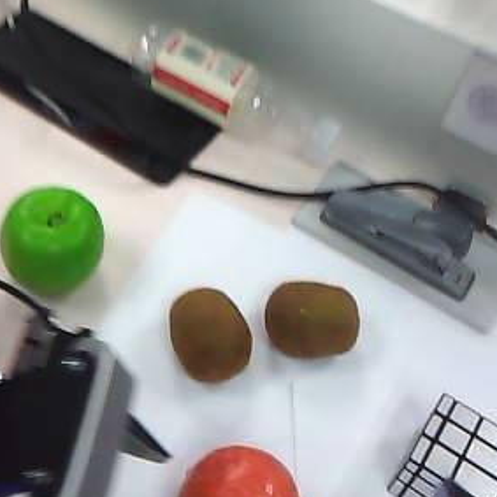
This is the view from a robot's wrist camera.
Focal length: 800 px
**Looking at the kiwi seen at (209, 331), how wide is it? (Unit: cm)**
5.5 centimeters.

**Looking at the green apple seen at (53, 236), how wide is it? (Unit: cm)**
7.5 centimeters.

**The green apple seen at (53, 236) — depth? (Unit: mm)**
584 millimeters.

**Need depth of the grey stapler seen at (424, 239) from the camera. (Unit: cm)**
64.6 centimeters.

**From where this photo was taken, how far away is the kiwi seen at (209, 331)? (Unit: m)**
0.569 meters.

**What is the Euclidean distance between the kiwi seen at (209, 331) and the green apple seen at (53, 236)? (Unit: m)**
0.133 meters.

